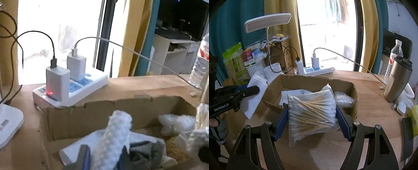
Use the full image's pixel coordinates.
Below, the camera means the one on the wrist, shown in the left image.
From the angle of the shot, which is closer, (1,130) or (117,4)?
(1,130)

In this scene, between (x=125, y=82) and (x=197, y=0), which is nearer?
(x=125, y=82)

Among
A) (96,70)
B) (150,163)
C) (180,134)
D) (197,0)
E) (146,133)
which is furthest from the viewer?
(197,0)

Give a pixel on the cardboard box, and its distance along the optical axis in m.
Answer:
(75,117), 0.252 m

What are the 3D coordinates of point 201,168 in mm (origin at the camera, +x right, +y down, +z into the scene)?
(175, 142, 249)

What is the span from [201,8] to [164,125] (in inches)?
69.27

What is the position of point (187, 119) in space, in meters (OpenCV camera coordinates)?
(0.141, 0.055, 0.267)

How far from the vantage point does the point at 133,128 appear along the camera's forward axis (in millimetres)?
306

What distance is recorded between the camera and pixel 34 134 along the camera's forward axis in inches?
10.58

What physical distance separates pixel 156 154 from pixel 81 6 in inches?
58.32

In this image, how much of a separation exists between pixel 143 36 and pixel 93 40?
44.4 centimetres

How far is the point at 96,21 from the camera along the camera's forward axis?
125.9cm

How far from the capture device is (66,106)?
240mm

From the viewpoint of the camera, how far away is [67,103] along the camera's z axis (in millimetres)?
336

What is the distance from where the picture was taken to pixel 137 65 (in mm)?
1192

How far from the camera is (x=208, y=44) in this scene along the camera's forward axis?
1.478 ft

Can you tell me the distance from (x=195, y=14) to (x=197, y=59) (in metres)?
1.433

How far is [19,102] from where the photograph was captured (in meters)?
0.334
